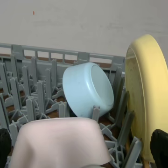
The point at (131, 60) is at a depth of 8.2 inches.
Straight-line distance, the cream bowl located at (62, 139) to the plate located at (148, 93): 3.8 inches.
Relative to the camera, the cream bowl located at (62, 139) sits at a depth of 5.6 inches.
The camera's distance to the point at (22, 83) comes out to 16.8 inches.
The depth of the plate located at (148, 93) is 6.1 inches.
Of the point at (156, 44) and the point at (122, 16), the more remote from the camera is the point at (122, 16).
The estimated depth of the point at (102, 65) from the camera is 17.2 inches.
